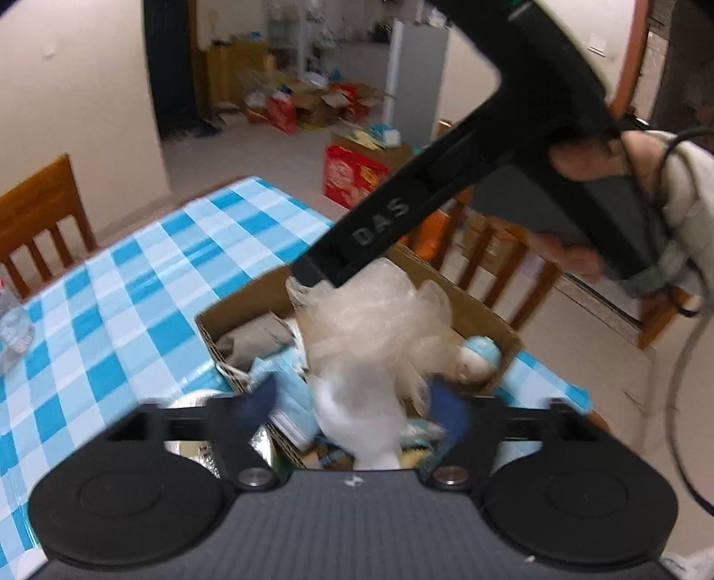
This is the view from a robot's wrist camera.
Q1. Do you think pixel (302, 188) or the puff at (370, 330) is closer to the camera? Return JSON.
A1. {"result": "puff at (370, 330)"}

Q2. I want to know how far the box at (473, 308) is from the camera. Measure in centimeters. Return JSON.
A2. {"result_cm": 35.0}

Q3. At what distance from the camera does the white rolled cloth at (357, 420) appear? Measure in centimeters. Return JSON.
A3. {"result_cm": 22.3}

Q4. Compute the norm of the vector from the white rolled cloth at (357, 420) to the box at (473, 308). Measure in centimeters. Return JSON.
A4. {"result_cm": 19.6}

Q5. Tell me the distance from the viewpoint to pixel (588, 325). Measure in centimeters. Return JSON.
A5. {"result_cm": 139.6}

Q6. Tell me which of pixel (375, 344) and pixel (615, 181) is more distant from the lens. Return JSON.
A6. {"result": "pixel (375, 344)"}

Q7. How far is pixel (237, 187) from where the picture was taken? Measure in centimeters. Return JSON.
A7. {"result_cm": 60.6}

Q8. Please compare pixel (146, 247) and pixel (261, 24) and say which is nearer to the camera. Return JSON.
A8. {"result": "pixel (146, 247)"}

